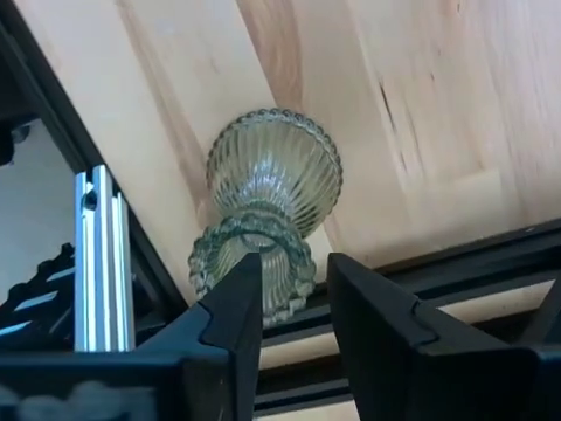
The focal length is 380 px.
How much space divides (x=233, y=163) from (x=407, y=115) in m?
0.082

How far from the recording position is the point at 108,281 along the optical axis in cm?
18.6

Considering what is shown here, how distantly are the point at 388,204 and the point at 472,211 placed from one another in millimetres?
41

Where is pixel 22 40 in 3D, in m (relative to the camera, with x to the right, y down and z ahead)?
(-0.119, -0.078, 0.170)

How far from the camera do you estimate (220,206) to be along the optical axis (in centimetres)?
16.8

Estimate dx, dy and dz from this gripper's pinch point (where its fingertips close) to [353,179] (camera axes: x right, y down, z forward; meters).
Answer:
(0.029, -0.034, 0.080)

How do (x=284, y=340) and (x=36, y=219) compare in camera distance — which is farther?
(x=36, y=219)

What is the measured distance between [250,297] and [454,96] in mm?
141

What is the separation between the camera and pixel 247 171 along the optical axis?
16.5cm

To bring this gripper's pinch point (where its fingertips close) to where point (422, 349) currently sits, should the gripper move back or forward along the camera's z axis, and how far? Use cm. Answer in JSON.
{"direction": "back", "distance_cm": 4.9}

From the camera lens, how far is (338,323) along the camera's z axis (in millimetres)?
97

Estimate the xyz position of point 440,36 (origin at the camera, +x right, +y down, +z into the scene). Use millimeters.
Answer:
(67, -73, 161)

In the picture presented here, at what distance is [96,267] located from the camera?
186mm

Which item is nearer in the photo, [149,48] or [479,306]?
[149,48]

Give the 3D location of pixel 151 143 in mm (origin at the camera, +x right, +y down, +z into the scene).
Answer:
(-65, -34, 190)

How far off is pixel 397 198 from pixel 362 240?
0.029 m

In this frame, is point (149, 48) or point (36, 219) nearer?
point (149, 48)

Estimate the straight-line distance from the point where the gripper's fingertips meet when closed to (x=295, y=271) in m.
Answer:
0.035

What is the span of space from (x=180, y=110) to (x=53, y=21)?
0.069 metres

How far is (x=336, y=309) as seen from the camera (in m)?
0.098

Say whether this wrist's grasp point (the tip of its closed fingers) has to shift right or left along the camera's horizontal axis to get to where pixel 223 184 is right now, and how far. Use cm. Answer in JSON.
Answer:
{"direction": "left", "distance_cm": 3.3}

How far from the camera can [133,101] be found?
7.17 inches

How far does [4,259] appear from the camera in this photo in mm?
1081

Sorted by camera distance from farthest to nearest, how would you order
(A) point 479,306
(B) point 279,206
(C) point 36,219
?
(C) point 36,219
(A) point 479,306
(B) point 279,206

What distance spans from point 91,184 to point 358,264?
0.514ft

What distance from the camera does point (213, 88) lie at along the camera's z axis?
17.7cm

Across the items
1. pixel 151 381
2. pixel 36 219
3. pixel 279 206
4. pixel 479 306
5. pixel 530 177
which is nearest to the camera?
pixel 151 381
